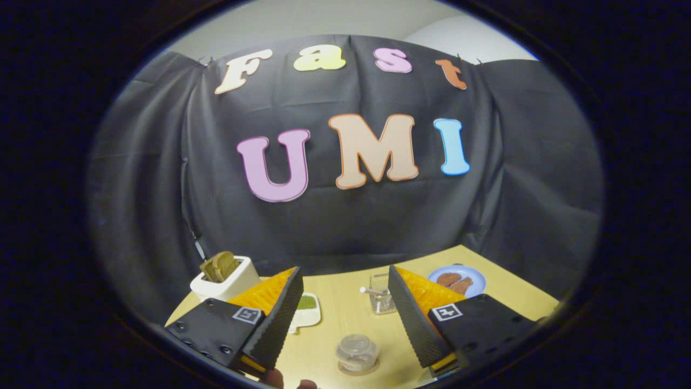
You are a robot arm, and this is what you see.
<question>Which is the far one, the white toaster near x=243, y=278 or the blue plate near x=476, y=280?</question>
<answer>blue plate</answer>
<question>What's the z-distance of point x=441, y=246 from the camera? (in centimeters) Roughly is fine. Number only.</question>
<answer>75</answer>
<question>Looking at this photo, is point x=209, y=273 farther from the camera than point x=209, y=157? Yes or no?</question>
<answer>no</answer>
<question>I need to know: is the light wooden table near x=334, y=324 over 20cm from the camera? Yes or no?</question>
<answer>yes</answer>
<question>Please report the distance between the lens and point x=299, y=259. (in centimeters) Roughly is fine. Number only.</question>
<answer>67</answer>
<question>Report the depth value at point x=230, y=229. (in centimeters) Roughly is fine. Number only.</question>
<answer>60</answer>
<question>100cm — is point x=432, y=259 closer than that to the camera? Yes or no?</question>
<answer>yes</answer>
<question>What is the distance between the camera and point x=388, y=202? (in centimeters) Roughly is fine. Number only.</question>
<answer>68</answer>
